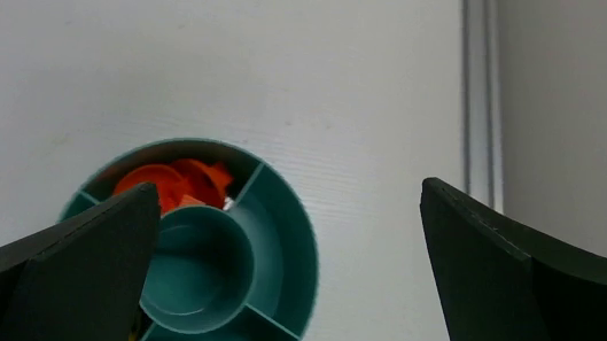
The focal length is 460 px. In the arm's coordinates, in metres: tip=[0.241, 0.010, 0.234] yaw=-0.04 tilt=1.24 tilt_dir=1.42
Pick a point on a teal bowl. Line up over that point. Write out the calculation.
Teal bowl: pixel (212, 292)
Going straight down, the gripper lands at: (232, 232)
Offset right in the picture ≈ 0.001 m
Offset up in the picture ≈ -0.030 m
Picture right, in the arm's axes = (cos(yaw), sin(yaw)) = (cos(-0.04), sin(-0.04)) = (0.999, -0.040)
Picture up, in the arm's axes = (-sin(yaw), cos(yaw)) = (0.040, 0.999)
Move = offset right · picture right + offset up · picture up = 0.001 · (0.999, -0.040) + (-0.030) · (0.040, 0.999) = (0.000, -0.030) m
New position = tip + move = (0.241, 0.010) + (0.000, -0.030) = (0.241, -0.020) m
Distance to move = √(0.000² + (-0.030)²) = 0.030 m
Already lined up (within 0.02 m)? 0.030 ≥ 0.02, so no
